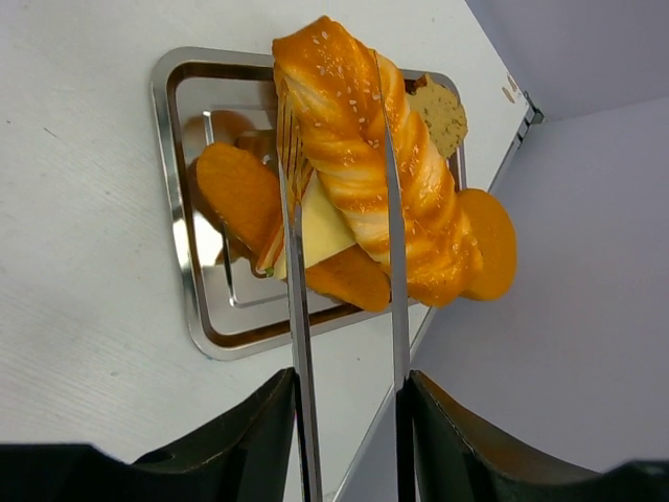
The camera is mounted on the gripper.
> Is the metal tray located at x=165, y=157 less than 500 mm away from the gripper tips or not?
yep
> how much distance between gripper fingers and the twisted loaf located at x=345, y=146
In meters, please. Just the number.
0.140
